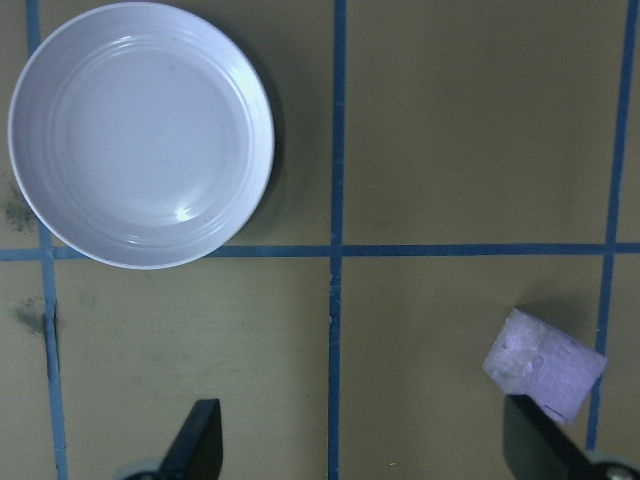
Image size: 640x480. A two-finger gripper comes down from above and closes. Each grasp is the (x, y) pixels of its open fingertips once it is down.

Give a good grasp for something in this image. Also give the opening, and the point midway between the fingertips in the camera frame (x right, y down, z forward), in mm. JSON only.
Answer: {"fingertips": [[504, 401], [575, 327]], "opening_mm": 84, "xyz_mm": [177, 106, 382]}

